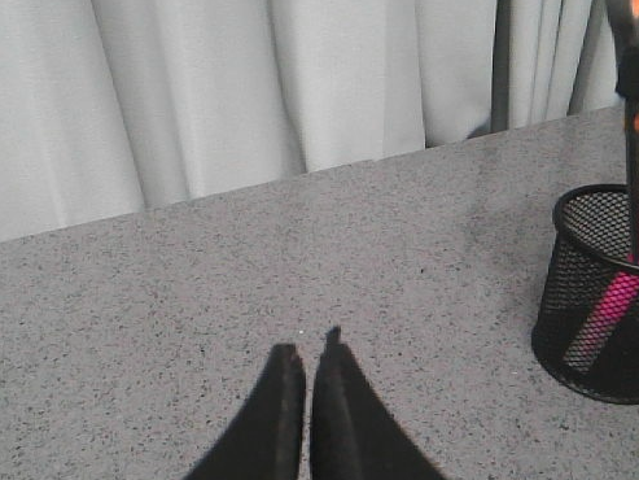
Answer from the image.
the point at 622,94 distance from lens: 30 cm.
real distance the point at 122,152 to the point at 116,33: 9 cm.
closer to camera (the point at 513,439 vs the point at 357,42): The point at 513,439.
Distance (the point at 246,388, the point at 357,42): 32 cm.
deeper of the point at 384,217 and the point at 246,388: The point at 384,217.
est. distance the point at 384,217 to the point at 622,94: 26 cm.
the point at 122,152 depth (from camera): 52 cm.
